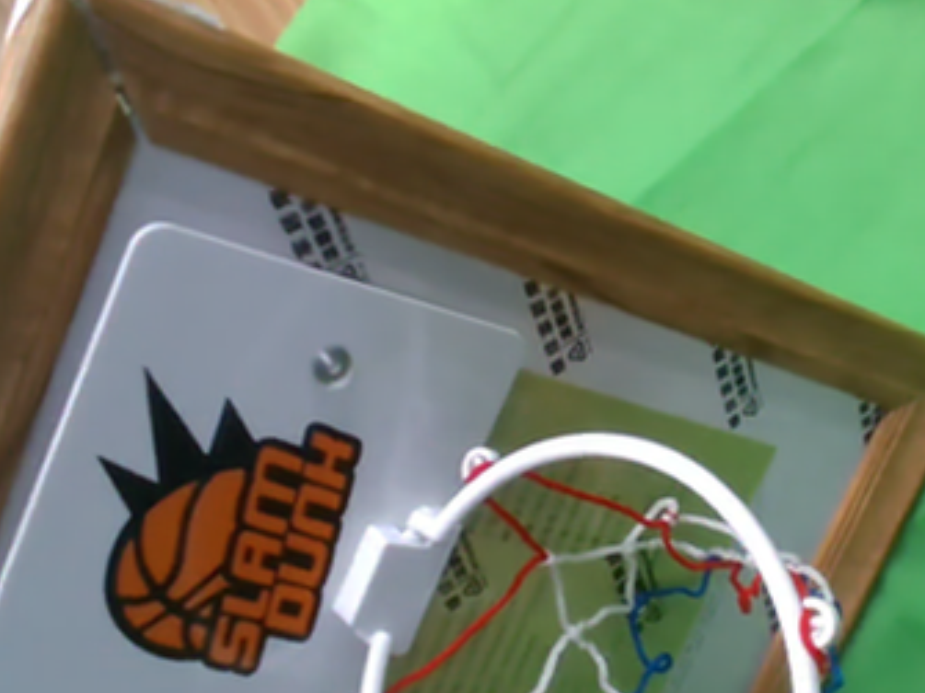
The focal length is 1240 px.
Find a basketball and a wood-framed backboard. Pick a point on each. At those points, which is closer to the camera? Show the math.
Basketball: at (169, 583), depth ≈ 32.7 cm
Wood-framed backboard: at (125, 75), depth ≈ 27.5 cm
Depths: 27.5 < 32.7
Closer to the camera: wood-framed backboard
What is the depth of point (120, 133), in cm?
28.2
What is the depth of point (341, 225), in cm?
32.2
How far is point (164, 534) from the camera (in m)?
0.321
